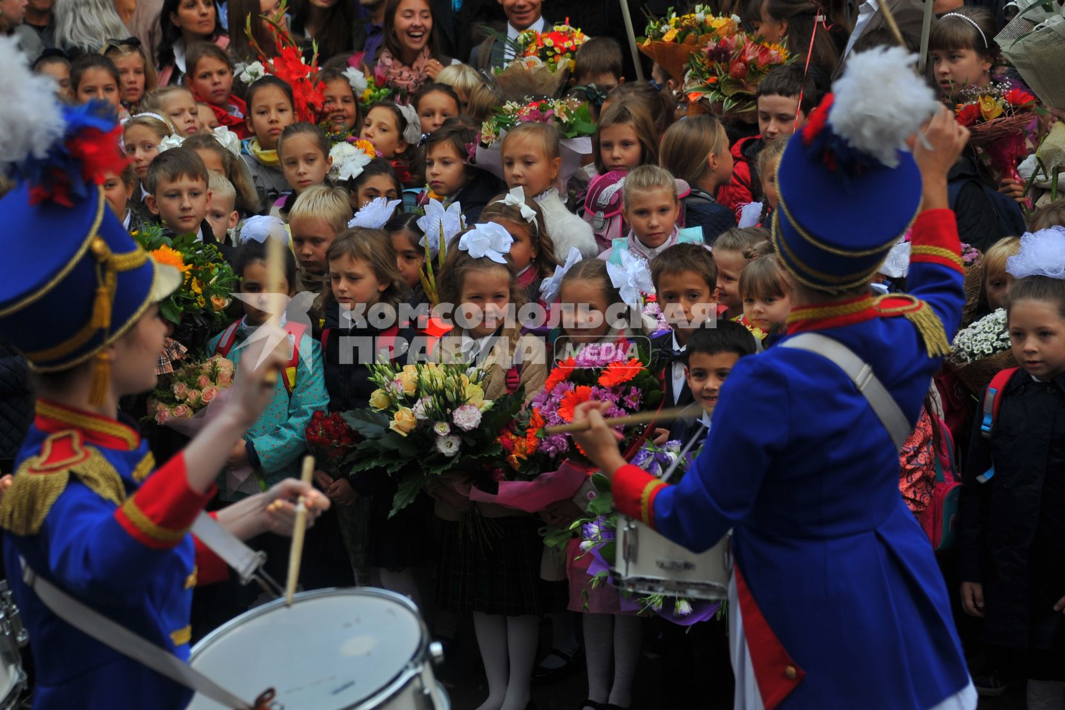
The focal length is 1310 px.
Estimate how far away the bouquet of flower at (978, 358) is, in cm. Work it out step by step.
Opposite edges: (949, 362), (1006, 314)
True size: about 28.9 cm
Size in the image = sqrt((1006 - 949)^2 + (362 - 314)^2) = 75 px
Distance = focal length * true size / size in the image = 1310 * 28.9 / 75 = 504.8 cm
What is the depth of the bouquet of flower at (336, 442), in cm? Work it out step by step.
Opposite edges: (310, 420), (351, 452)
True size: about 21.8 cm
Size in the image = sqrt((351 - 310)^2 + (452 - 420)^2) = 52 px
Distance = focal length * true size / size in the image = 1310 * 21.8 / 52 = 549.2 cm
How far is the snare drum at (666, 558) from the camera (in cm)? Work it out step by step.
Opposite edges: (615, 552), (731, 564)
True size: about 31.1 cm
Size in the image = sqrt((731 - 615)^2 + (564 - 552)^2) = 117 px
Distance = focal length * true size / size in the image = 1310 * 31.1 / 117 = 348.2 cm
